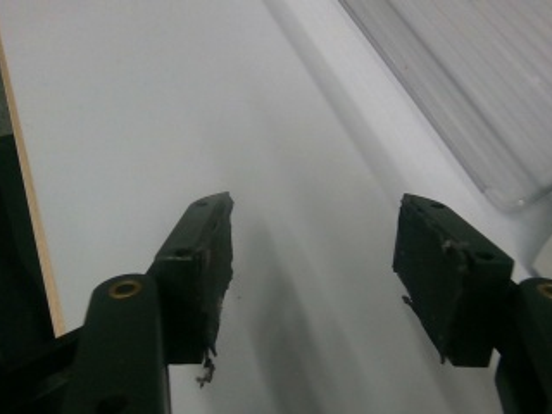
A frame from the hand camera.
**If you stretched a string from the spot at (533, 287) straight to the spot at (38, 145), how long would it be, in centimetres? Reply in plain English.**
The real-world distance between the spot at (533, 287) and the spot at (38, 145) is approximately 18.2 centimetres.

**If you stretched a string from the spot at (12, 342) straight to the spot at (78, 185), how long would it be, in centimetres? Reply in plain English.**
The real-world distance between the spot at (12, 342) and the spot at (78, 185) is approximately 9.7 centimetres.

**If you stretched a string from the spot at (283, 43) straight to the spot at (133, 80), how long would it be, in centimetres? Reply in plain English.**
The real-world distance between the spot at (283, 43) and the spot at (133, 80) is approximately 7.8 centimetres.

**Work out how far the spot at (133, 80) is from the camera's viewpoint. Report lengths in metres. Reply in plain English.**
The distance from the camera to the spot at (133, 80) is 0.180 metres.

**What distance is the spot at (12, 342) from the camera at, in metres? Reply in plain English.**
The estimated depth of the spot at (12, 342) from the camera is 0.187 metres.

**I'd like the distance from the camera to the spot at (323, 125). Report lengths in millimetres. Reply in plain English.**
In camera coordinates, the spot at (323, 125) has a depth of 173 millimetres.

